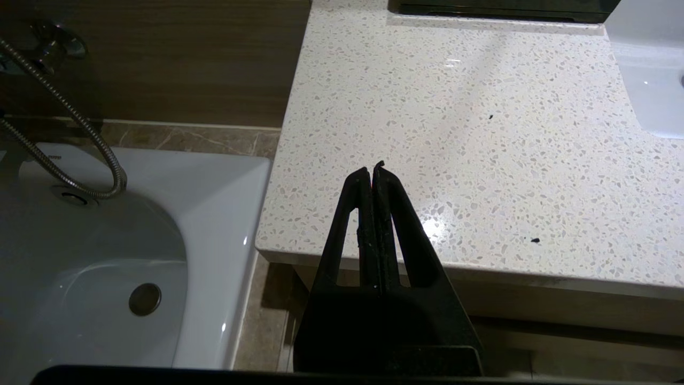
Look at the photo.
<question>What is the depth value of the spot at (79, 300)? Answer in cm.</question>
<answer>Approx. 63.6 cm</answer>
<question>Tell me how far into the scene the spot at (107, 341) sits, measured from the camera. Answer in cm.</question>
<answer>Approx. 58.8 cm</answer>
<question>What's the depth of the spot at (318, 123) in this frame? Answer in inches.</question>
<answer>Approx. 12.5 in</answer>
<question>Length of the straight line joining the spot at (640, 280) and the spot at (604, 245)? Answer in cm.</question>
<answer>Approx. 3.1 cm</answer>
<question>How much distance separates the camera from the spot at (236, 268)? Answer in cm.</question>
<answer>Approx. 48.6 cm</answer>
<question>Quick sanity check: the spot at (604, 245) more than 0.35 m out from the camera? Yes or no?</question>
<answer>No</answer>
